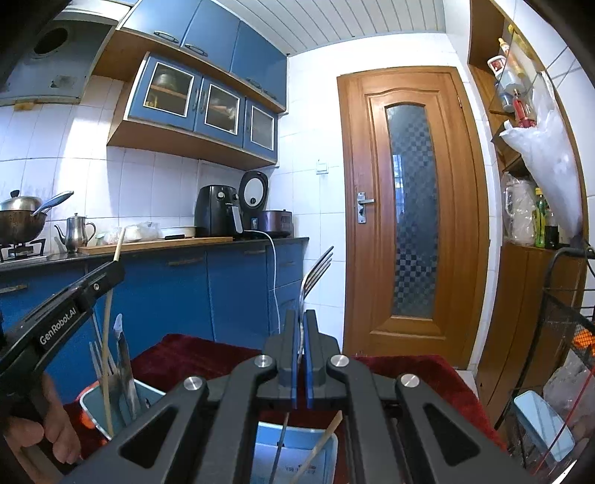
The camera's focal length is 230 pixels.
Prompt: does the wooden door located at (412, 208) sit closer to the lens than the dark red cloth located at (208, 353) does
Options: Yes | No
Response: No

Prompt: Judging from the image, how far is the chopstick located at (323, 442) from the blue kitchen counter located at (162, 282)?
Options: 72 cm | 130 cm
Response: 72 cm

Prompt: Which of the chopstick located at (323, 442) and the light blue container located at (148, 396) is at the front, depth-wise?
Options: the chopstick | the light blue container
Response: the chopstick

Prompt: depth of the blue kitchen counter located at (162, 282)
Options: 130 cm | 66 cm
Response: 66 cm

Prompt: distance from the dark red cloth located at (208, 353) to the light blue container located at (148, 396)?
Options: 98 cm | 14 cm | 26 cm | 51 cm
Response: 26 cm

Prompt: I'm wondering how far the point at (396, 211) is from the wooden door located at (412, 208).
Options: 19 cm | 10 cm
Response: 10 cm

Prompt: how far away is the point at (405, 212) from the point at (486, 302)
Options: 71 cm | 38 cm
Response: 71 cm

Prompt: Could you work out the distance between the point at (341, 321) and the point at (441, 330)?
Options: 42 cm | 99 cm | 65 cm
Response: 65 cm

